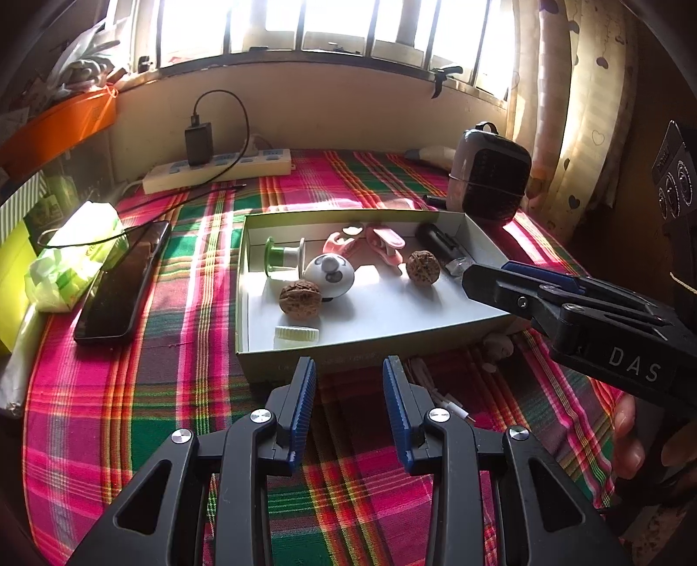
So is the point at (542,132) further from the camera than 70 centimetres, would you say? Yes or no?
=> No
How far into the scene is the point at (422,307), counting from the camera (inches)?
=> 8.6 inches
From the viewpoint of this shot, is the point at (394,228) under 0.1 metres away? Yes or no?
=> No
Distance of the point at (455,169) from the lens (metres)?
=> 0.303 metres
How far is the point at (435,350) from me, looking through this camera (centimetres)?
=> 18.0 centimetres
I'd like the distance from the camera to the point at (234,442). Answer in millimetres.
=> 63 millimetres
